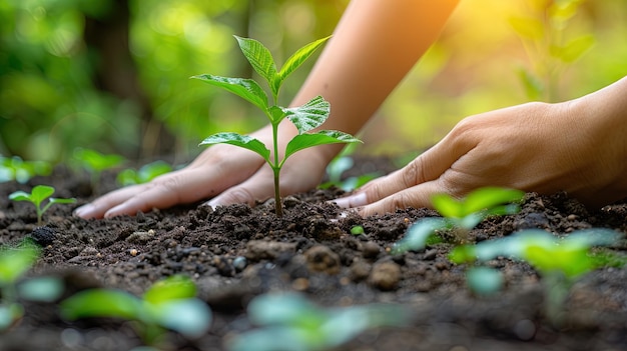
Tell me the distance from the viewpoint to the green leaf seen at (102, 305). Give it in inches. 17.7
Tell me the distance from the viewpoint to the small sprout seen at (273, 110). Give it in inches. 23.6
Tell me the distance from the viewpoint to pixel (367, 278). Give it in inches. 21.1
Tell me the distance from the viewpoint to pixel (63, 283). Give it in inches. 20.0
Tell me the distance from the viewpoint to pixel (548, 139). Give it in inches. 25.3
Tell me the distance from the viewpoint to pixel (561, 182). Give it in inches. 25.7
